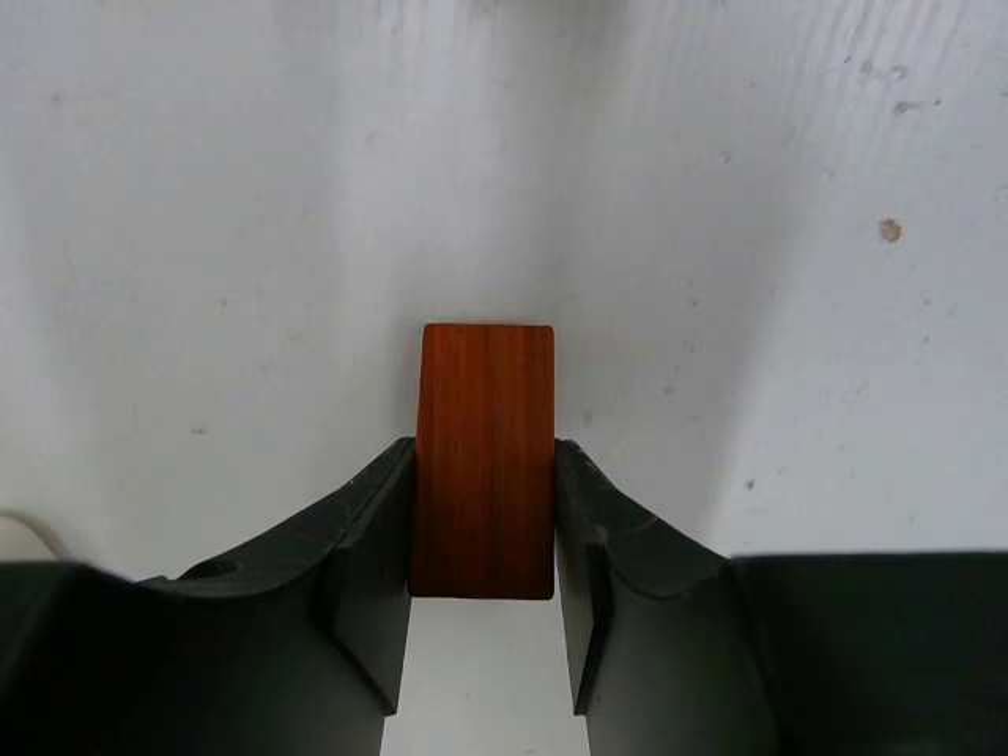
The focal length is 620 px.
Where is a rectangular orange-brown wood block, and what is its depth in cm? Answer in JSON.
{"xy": [484, 421], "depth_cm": 13.1}
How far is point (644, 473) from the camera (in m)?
0.163
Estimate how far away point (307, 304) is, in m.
0.144
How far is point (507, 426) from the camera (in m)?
0.130
